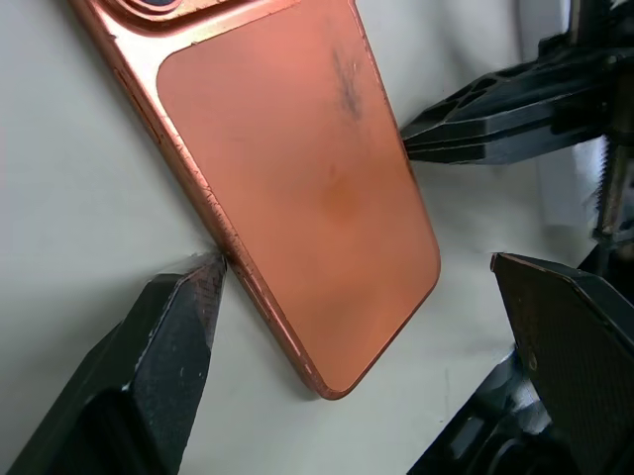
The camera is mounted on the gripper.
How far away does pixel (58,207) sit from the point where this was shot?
Roughly 3.2 inches
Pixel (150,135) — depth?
Roughly 3.4 inches
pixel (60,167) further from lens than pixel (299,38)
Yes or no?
No
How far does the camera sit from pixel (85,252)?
Roughly 3.3 inches
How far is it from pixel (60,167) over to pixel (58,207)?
Roughly 0.3 inches
